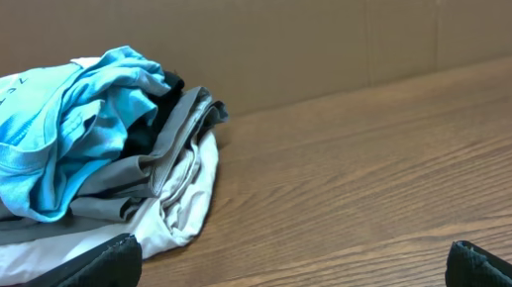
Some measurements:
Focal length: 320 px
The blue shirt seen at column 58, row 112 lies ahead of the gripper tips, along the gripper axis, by 19.6 centimetres.
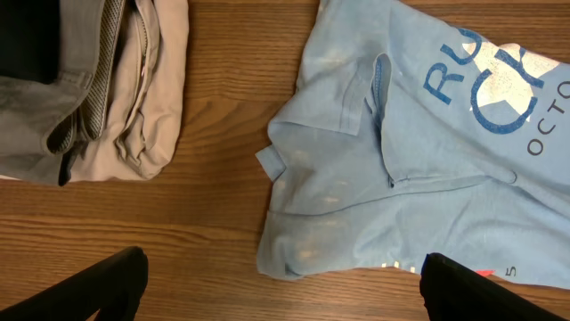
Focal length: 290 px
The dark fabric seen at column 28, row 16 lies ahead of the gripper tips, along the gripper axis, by 11.5 centimetres.
